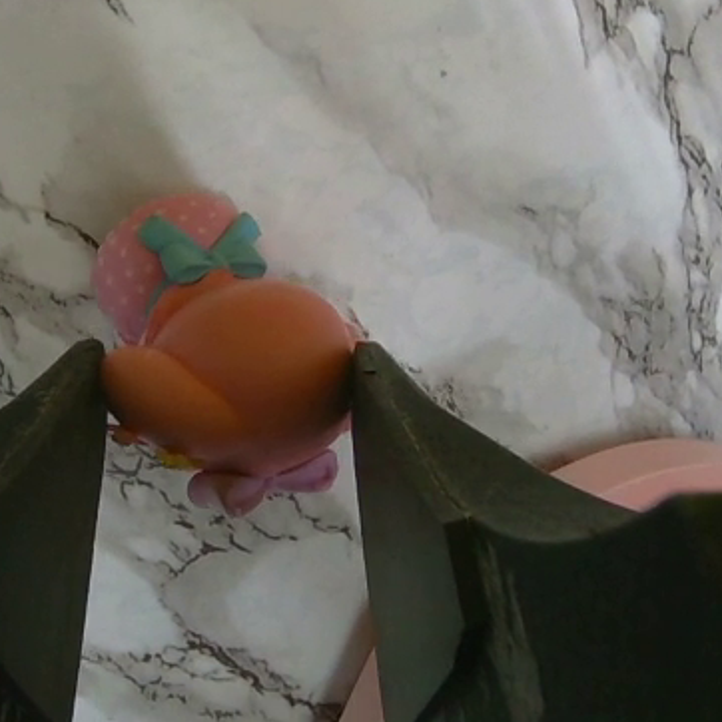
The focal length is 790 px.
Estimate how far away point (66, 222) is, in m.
0.17
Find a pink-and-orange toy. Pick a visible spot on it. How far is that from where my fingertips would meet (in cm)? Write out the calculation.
Where the fingertips would meet: pixel (230, 361), depth ≈ 14.9 cm
Pink-and-orange toy: pixel (228, 373), depth ≈ 13.0 cm
Forward = object depth − fingertip depth = 13.0 − 14.9 = -1.9 cm
Right of the fingertips ≈ 0.0 cm
Down from the fingertips ≈ 0.0 cm
Straight-line distance = √(forward² + right² + down²) = √((-1.9)² + 0.0² + 0.0²) = 1.9 cm
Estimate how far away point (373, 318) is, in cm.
20.4
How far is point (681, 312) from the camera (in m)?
0.24
